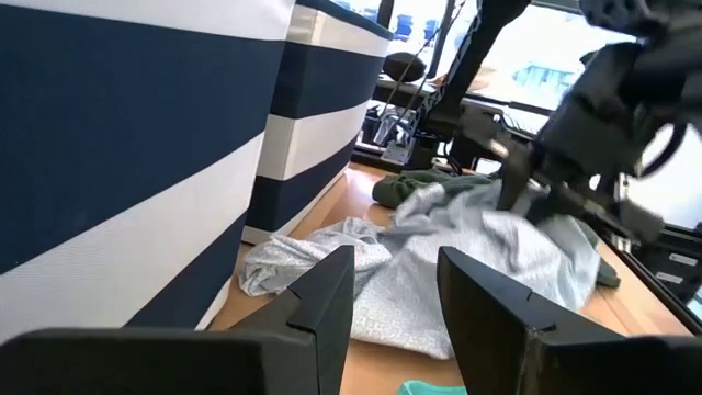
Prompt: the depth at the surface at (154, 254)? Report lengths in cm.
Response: 16.4

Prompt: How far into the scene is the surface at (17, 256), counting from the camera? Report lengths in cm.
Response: 9.5

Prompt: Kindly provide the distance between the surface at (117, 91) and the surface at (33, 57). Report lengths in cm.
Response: 2.6

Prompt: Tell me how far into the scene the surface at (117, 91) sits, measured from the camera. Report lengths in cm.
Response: 10.8

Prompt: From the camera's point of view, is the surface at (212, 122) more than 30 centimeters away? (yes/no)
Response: No.

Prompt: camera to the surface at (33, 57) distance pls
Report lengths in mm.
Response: 82

